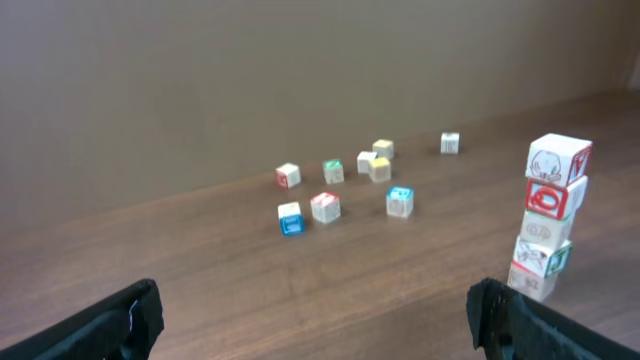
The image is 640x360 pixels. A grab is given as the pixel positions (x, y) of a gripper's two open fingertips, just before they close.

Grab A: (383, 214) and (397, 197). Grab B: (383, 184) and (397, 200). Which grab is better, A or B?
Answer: A

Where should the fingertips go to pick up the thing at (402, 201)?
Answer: [[379, 207], [420, 206]]

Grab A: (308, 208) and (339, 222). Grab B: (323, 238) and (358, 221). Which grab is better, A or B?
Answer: A

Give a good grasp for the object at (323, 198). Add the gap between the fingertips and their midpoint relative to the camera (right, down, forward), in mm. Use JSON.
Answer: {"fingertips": [[305, 215], [346, 210]], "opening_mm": 59, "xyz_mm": [8, 45, 462]}

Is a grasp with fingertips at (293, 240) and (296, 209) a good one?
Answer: Yes

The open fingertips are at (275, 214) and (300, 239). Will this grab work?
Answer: Yes

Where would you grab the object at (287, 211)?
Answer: [[274, 227], [310, 220]]

